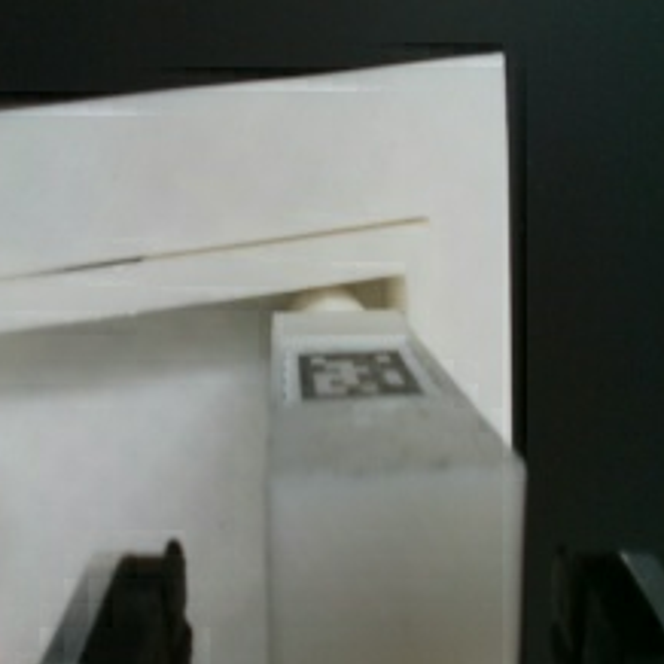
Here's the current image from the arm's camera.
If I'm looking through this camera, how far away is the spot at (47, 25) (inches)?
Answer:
5.2 in
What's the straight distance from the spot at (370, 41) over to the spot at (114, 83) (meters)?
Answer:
0.072 m
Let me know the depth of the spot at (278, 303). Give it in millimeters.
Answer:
143 mm
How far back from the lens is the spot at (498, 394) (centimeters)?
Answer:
12.4 cm
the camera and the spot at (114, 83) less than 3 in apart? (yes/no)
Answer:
no
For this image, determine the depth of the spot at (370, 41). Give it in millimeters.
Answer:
140 mm
